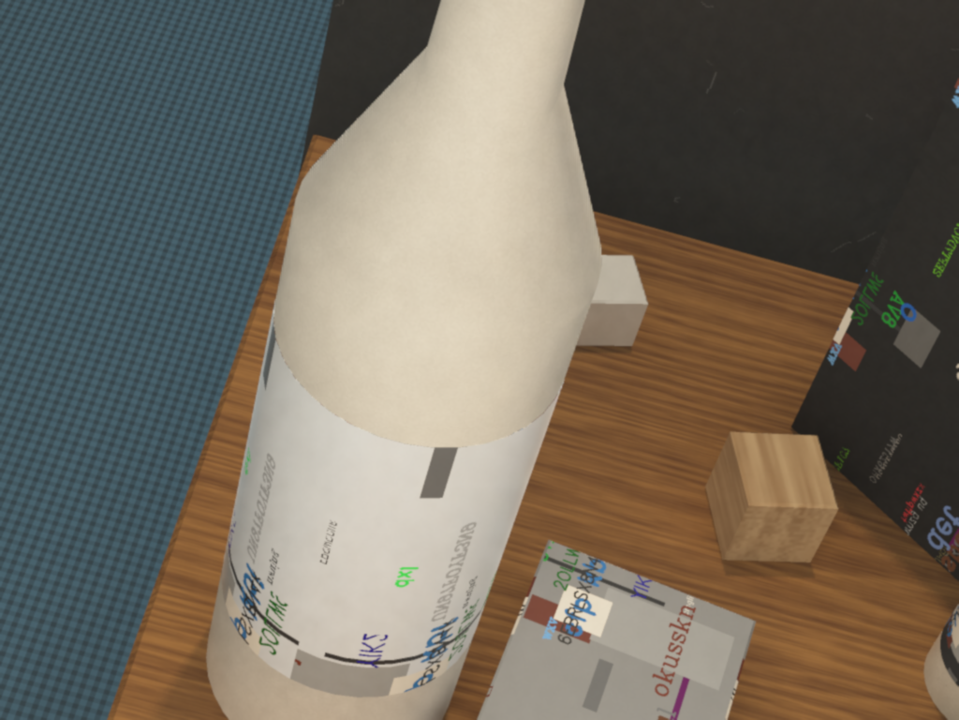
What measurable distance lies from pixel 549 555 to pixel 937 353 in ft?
0.469

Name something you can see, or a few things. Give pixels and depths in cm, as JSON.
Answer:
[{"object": "cube", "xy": [771, 497], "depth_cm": 69.6}]

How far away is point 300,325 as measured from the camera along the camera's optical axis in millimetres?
518

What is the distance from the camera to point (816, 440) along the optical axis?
2.354 ft

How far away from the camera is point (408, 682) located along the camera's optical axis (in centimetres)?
60.3

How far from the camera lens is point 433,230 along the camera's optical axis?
19.10 inches

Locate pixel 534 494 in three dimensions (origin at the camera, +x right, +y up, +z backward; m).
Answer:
(0.018, -0.045, -0.717)

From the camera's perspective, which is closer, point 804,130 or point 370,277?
point 370,277

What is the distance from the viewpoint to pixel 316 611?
576 mm

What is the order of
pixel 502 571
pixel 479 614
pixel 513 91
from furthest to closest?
pixel 502 571 → pixel 479 614 → pixel 513 91

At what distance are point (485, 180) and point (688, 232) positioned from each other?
45.0cm

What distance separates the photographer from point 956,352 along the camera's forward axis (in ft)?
2.259

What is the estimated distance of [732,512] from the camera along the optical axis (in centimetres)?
70.7

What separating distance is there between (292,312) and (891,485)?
11.39 inches

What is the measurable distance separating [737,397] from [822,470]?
0.216 feet

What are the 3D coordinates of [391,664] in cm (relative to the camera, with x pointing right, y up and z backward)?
(-2.4, -8.4, -59.2)

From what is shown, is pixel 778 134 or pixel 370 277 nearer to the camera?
pixel 370 277

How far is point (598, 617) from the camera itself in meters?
0.660
